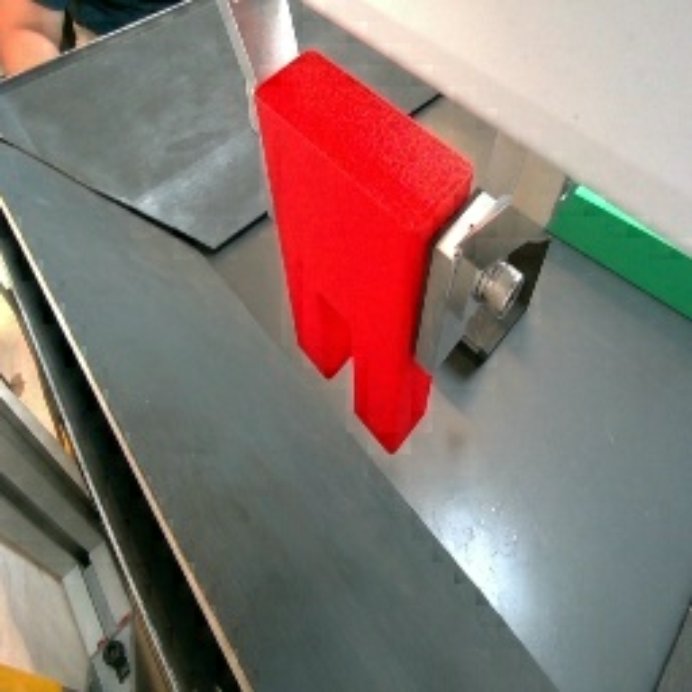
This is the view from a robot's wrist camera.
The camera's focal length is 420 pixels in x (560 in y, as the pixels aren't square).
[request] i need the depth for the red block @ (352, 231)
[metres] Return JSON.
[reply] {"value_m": 0.12}
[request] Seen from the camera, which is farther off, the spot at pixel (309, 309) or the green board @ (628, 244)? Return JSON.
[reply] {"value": "green board @ (628, 244)"}
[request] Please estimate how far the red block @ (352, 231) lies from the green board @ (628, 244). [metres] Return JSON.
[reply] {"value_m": 0.46}
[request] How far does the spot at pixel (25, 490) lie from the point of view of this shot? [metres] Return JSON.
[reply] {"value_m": 0.35}
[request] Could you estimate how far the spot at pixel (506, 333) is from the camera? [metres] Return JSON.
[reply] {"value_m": 0.44}
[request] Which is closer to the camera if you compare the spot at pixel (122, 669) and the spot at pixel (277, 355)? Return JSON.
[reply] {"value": "spot at pixel (122, 669)"}
